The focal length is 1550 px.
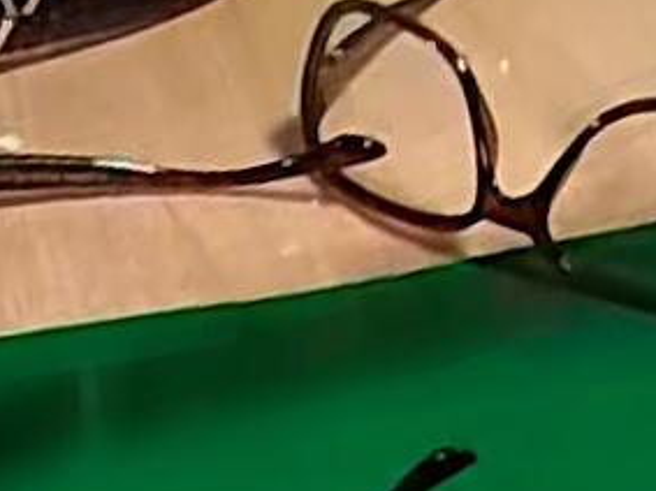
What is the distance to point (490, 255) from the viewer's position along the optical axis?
1.248 ft

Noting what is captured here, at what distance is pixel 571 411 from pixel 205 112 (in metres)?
0.143

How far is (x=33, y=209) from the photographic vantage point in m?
0.394

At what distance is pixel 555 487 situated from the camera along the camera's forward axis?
0.323 metres

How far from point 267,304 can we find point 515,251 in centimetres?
6.3

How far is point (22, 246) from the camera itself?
0.384 metres

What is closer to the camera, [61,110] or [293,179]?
[293,179]

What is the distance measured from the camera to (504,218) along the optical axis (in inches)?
14.49

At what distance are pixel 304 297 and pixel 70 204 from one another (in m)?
0.068

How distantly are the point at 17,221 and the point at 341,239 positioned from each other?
83 mm

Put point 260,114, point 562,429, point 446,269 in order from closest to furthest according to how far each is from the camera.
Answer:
point 562,429 < point 446,269 < point 260,114

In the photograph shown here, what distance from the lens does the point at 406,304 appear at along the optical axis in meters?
0.367

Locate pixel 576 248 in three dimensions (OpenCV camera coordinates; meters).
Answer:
(0.060, 0.001, 0.378)

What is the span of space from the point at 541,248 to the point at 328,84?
0.087 meters

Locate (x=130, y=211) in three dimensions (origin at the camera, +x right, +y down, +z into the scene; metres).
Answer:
(-0.050, -0.009, 0.392)

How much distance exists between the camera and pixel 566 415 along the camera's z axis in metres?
0.339

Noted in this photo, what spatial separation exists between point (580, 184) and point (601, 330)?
53 mm

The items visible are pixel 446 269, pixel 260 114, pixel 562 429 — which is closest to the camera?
pixel 562 429

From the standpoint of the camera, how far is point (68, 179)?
39.7cm

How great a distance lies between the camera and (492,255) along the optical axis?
381 millimetres

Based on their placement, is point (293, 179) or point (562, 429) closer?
point (562, 429)

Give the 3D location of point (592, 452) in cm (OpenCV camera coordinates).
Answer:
(5.6, 4.4, 33.1)

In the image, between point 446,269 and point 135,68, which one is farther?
point 135,68
